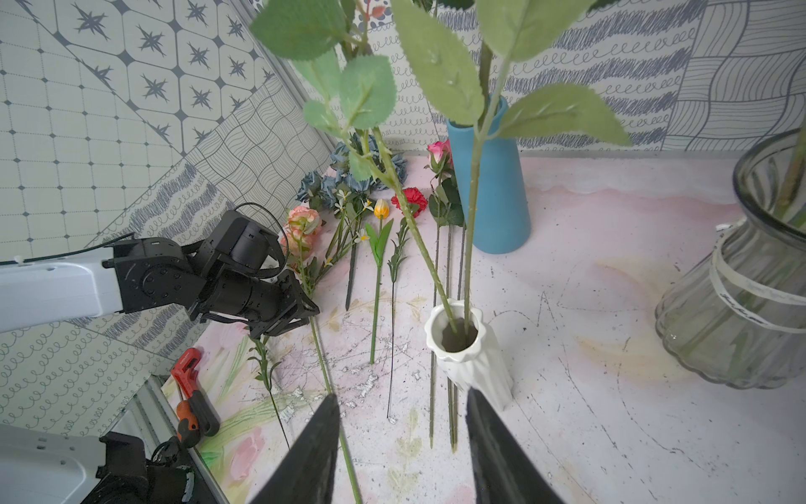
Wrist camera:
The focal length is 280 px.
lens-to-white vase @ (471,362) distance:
0.229 metres
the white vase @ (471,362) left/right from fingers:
Right 0.057 metres
